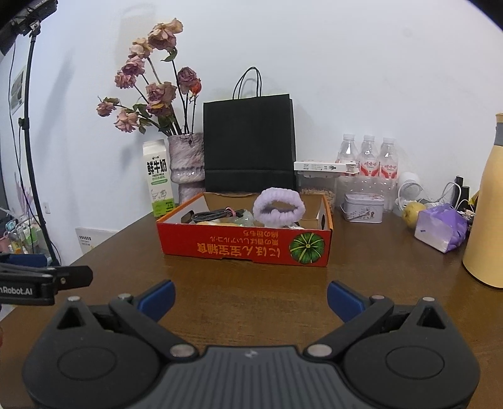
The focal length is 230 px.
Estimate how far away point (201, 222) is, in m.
0.46
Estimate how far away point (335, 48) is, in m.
0.52
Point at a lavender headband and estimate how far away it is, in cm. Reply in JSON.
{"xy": [275, 217], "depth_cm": 42.4}
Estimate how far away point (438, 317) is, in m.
0.06
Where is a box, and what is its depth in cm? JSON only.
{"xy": [360, 208], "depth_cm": 55.5}
